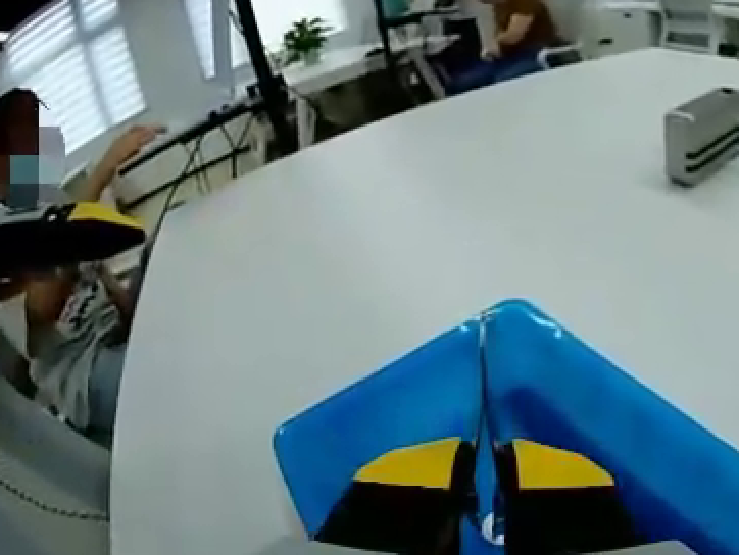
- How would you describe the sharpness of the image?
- The image is rather soft and blurry, with little fine detail visible.
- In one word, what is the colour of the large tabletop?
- White
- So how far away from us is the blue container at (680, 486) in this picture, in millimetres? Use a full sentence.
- From the viewpoint of this photo, the blue container at (680, 486) is 110 millimetres away.
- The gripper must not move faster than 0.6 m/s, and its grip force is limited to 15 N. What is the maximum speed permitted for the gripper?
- The maximum permitted speed for the gripper is 0.6 m/s.
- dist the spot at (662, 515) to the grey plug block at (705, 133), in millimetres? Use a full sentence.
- distance from the spot at (662, 515) to the grey plug block at (705, 133) is roughly 309 millimetres
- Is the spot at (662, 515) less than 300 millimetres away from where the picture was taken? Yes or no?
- yes
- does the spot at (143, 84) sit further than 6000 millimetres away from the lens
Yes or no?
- no
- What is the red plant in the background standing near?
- The plant is green rather than red, and it stands near the window.
